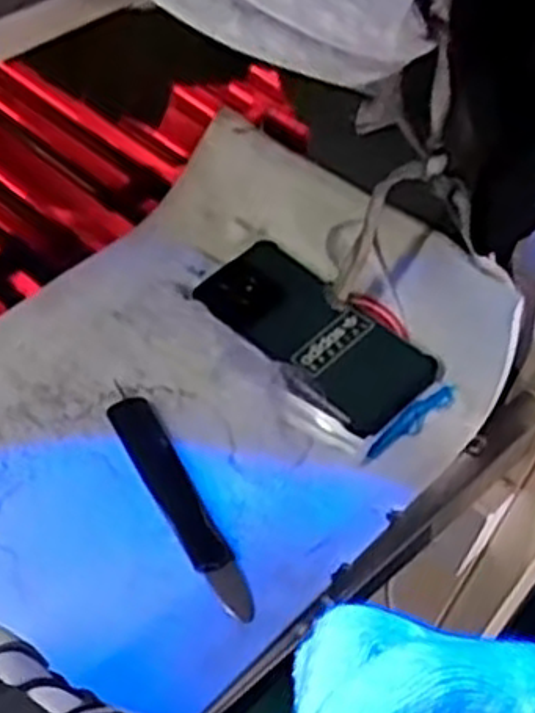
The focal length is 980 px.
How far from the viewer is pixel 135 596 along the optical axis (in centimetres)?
56.1

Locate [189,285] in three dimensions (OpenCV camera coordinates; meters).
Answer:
(-0.057, -0.049, 0.719)

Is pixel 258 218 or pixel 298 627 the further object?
pixel 258 218

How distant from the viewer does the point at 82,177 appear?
89.3 cm

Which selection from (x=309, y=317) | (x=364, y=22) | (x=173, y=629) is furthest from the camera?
(x=309, y=317)

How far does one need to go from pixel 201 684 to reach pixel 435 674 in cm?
28.6

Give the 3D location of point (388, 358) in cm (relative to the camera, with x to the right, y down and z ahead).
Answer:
(8.0, 0.3, 67.4)

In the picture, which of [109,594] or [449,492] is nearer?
[109,594]

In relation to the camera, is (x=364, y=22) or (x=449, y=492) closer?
(x=364, y=22)

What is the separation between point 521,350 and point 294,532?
0.192m

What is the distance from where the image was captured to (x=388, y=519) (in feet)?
2.024

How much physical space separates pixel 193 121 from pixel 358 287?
316 millimetres

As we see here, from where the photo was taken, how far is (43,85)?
89.9 cm

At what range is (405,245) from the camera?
704 millimetres

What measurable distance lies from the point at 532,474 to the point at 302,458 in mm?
214

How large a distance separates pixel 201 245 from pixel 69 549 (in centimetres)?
27.4

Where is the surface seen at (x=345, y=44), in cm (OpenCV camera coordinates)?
(3.3, -13.6, 46.7)

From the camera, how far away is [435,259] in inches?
26.77

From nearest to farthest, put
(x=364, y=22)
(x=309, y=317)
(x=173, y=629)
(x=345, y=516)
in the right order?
(x=364, y=22) → (x=173, y=629) → (x=345, y=516) → (x=309, y=317)

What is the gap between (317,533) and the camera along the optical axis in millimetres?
597

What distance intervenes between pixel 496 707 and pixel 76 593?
33.8 centimetres

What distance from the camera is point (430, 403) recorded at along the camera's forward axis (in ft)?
2.189

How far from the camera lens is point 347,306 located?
2.220ft
